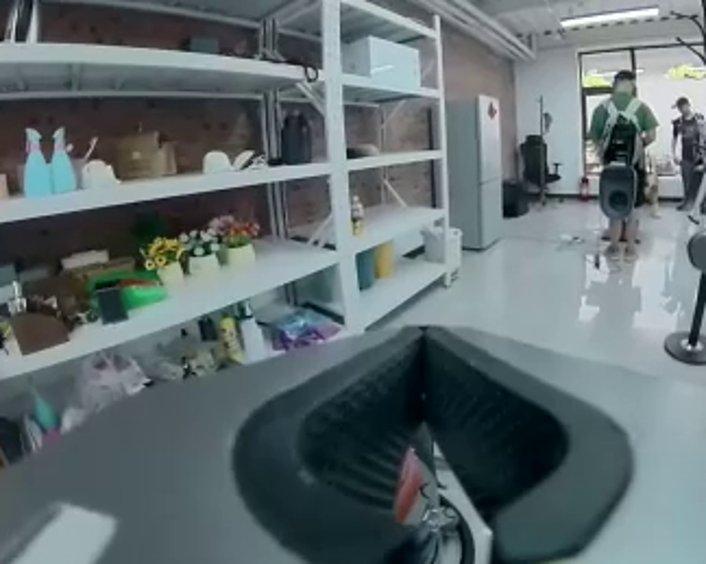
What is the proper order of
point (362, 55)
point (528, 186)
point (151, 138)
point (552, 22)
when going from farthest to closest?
point (528, 186) > point (552, 22) > point (362, 55) > point (151, 138)

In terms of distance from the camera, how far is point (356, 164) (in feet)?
4.95

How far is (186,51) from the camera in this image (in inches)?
35.54

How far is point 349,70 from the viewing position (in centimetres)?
158.7

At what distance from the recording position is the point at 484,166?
270.0 cm

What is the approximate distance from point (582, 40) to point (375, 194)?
471.6 cm

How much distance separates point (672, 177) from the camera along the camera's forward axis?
3472mm

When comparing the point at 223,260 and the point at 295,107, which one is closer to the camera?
the point at 223,260

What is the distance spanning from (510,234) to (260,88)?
9.810 feet

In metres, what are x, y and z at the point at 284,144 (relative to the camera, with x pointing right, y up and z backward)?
(-0.308, 0.560, -1.321)

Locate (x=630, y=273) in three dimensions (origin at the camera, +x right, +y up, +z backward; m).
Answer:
(2.109, -0.065, -2.034)

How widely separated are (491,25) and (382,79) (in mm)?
2503

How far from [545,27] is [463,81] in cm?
201.3

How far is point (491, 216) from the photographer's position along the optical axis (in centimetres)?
299.3

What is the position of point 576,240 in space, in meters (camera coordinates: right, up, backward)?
(2.254, 0.314, -2.876)

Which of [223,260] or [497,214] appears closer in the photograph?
[223,260]

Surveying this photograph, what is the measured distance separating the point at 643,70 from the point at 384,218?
521.9 centimetres

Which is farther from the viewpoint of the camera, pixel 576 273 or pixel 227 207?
pixel 576 273

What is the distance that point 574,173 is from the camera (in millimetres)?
4415

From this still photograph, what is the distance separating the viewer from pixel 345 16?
145.4 cm

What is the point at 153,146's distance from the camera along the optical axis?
1139mm

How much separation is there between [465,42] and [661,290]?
3.50 metres

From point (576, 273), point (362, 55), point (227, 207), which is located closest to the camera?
point (362, 55)
